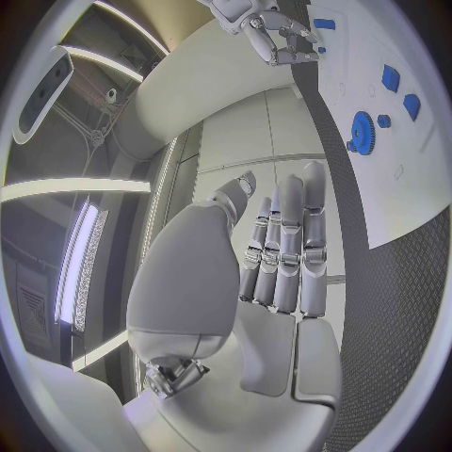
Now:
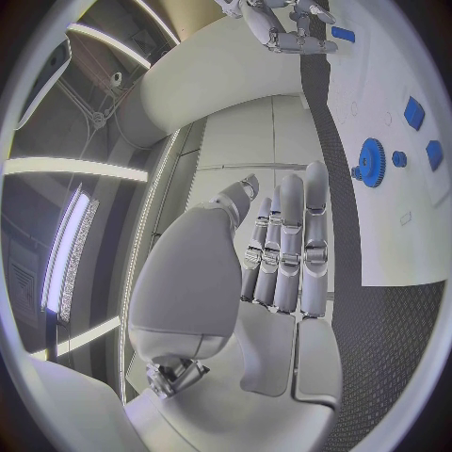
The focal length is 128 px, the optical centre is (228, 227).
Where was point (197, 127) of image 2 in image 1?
[194, 132]
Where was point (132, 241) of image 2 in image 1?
[140, 252]
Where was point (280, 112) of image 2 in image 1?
[274, 106]
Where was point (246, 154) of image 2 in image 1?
[245, 152]
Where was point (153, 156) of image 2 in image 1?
[153, 167]
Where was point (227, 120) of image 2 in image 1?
[223, 121]
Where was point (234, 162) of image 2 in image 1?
[234, 161]
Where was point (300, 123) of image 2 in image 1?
[295, 114]
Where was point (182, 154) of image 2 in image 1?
[181, 161]
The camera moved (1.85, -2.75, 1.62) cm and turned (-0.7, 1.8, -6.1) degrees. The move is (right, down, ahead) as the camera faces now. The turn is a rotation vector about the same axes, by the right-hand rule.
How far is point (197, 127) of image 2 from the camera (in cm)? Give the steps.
Match in image 1: (194, 132)
Lens distortion: too large to triangulate
Estimated depth: about 191.8 cm
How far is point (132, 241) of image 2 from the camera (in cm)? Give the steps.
Match in image 1: (140, 252)
Lens distortion: too large to triangulate
Estimated depth: about 128.2 cm
